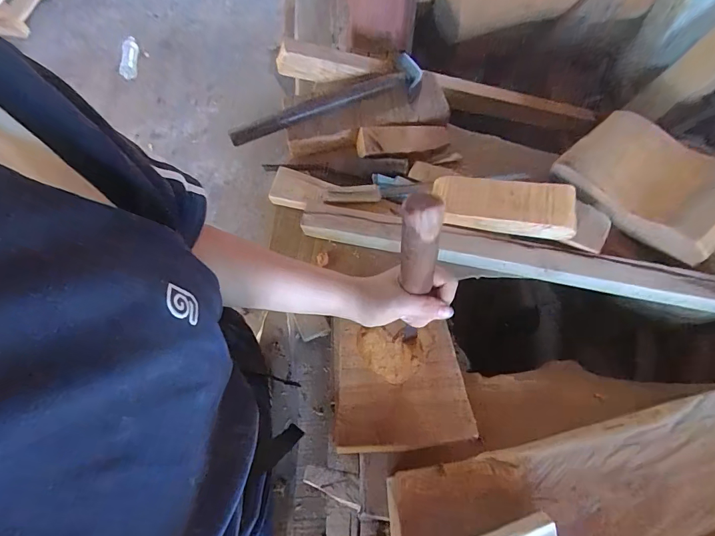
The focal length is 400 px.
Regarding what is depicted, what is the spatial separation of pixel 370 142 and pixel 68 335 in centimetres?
56.3

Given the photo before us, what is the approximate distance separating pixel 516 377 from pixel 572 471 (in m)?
0.13

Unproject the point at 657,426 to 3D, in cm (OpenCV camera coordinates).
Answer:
(34.7, 18.4, 44.7)

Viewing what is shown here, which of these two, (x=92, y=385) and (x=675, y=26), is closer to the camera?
(x=92, y=385)

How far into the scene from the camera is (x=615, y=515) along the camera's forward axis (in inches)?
15.75

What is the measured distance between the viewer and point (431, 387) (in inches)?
17.95

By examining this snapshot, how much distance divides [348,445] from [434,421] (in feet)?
0.32

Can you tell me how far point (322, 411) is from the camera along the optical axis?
2.071ft

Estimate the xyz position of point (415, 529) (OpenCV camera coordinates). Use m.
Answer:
(0.057, 0.258, 0.382)

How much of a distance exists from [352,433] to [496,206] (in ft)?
1.14

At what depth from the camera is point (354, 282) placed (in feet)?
1.36

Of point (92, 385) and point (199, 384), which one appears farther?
point (199, 384)

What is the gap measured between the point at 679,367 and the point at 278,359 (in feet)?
2.31

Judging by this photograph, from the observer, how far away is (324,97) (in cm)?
69.8

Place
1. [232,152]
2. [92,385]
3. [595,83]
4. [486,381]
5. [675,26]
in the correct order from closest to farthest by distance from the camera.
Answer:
[92,385], [486,381], [675,26], [595,83], [232,152]

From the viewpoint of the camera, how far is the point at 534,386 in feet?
1.70

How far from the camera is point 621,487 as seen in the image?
1.359ft

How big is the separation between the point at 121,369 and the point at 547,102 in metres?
0.96

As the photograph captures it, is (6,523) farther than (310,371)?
No

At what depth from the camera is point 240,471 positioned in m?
0.26

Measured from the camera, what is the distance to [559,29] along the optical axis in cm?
103.4

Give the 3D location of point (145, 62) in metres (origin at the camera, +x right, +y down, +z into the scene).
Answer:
(-1.056, -1.023, 2.049)

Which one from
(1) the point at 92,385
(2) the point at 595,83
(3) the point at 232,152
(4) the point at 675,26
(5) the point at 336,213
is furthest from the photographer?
(3) the point at 232,152
